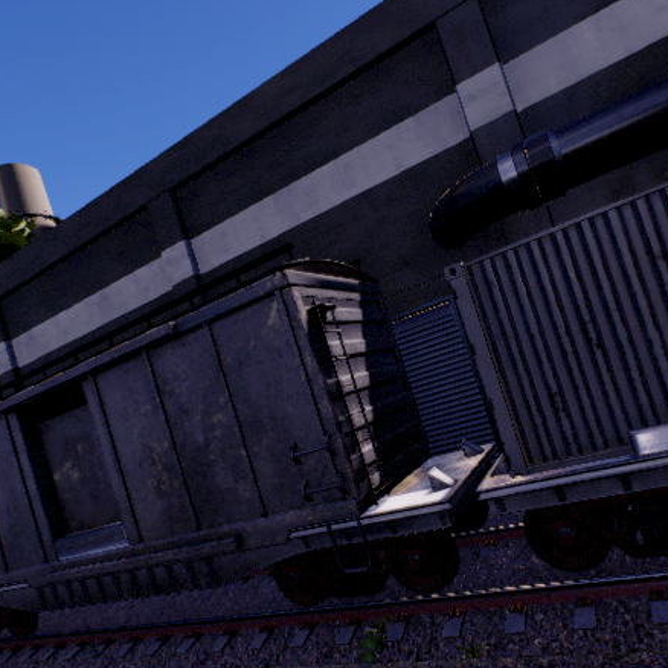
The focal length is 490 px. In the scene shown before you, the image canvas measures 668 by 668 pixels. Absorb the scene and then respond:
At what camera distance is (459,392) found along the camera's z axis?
11.0 meters

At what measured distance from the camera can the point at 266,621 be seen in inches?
289

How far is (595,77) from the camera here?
921cm

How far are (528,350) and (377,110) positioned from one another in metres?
8.03

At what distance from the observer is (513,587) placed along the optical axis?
5483 mm

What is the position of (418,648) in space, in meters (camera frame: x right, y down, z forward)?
(1.01, 3.75, 5.47)

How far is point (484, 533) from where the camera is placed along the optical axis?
768 cm

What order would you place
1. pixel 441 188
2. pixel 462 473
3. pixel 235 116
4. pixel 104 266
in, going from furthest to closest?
1. pixel 104 266
2. pixel 235 116
3. pixel 441 188
4. pixel 462 473

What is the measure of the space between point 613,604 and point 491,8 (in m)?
10.9

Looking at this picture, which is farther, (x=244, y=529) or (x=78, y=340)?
(x=78, y=340)

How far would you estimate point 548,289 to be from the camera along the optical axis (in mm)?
5337

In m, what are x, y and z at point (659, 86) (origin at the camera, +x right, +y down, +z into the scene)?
(5.18, -3.91, 7.53)

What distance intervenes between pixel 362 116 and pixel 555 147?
16.3 feet

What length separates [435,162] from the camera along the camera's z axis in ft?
35.4

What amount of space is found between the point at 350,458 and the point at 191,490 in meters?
2.81

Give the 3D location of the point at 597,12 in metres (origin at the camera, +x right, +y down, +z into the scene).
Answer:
(4.99, -6.02, 9.18)

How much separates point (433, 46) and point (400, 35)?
757 millimetres

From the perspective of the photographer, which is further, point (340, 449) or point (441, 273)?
point (441, 273)

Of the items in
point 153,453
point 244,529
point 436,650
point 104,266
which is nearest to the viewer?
point 436,650

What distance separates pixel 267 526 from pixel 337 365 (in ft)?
8.22

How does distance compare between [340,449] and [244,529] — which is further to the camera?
[244,529]

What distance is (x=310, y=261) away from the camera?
23.9ft

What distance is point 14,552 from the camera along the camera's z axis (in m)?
9.98
